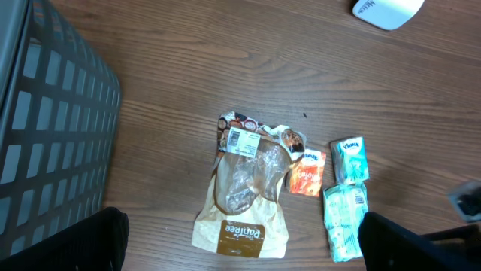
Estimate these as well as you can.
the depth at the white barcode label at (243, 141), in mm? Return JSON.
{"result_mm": 378}

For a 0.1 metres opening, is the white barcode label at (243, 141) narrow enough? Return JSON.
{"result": true}

